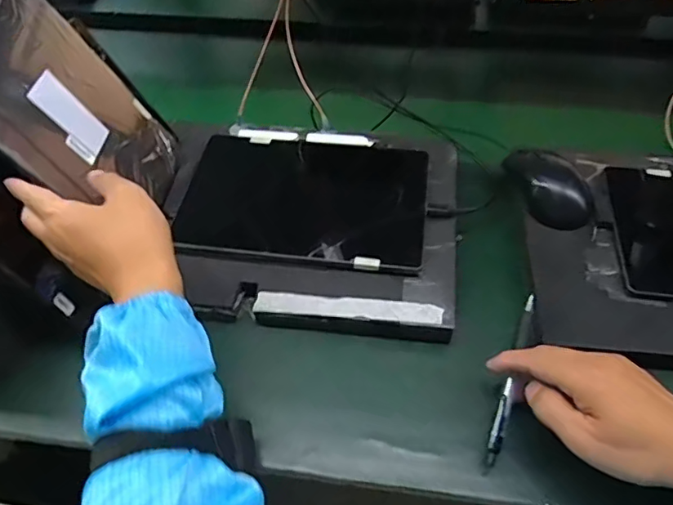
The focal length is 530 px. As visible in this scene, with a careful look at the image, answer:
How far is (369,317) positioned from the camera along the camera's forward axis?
18.99 inches

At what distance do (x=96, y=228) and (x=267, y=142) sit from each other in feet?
0.873

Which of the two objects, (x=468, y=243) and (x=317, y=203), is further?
(x=317, y=203)

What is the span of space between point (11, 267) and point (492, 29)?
33.60 inches

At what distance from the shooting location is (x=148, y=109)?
57.6 cm

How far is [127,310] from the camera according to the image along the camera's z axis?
0.346 meters

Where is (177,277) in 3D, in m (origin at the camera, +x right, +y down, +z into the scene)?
(-0.117, 0.018, 0.395)

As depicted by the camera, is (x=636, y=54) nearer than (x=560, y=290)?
No

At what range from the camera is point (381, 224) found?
78.1 cm

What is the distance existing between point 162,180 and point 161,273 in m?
0.221

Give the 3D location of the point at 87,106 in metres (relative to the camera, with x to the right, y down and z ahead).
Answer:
(-0.236, -0.138, 0.506)

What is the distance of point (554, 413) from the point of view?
382mm

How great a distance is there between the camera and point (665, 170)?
0.575 m

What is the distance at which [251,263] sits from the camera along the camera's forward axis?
515 millimetres

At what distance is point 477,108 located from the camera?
0.743 m

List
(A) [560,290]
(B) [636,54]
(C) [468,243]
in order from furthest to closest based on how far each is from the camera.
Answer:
1. (B) [636,54]
2. (C) [468,243]
3. (A) [560,290]

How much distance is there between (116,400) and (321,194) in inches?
20.12

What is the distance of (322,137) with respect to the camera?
613 mm

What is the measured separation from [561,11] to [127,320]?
2.649ft

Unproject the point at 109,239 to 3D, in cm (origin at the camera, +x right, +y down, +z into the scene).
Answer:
(-16.5, -0.9, 38.7)

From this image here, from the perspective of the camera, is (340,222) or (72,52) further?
(340,222)

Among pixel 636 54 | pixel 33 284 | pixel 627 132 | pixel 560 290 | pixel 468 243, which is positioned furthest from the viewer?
pixel 636 54

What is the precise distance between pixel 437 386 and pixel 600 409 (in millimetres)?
141
